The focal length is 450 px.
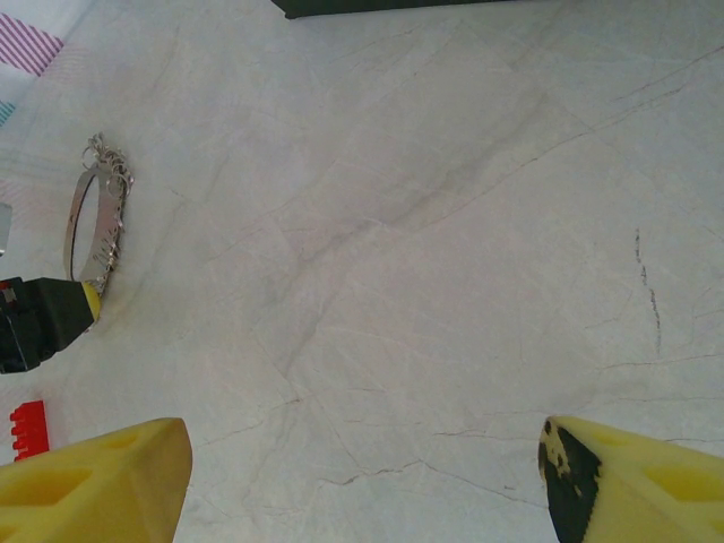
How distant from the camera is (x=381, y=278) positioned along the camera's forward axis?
0.230m

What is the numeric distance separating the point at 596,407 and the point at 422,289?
8.8 centimetres

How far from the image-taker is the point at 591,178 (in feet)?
0.565

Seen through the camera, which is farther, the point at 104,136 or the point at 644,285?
the point at 104,136

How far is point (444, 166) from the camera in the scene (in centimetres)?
21.1

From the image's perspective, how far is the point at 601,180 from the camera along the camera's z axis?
0.557 ft

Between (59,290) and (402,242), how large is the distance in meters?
0.292

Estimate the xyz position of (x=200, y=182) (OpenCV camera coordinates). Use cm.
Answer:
(-11.7, -6.8, 33.3)

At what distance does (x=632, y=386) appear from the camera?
16.0 cm

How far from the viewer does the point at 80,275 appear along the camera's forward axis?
0.451m

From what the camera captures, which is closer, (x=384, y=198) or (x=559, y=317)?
(x=559, y=317)

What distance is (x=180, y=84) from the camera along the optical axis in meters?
0.358

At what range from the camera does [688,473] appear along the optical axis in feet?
0.227

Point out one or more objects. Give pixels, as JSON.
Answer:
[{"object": "keyring", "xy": [96, 221]}]

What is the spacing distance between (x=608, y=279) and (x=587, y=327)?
0.064 ft

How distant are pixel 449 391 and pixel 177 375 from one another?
22.6 cm

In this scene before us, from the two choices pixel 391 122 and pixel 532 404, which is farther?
pixel 391 122

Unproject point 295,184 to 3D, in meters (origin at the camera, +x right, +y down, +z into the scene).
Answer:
(-0.037, -0.054, 0.271)
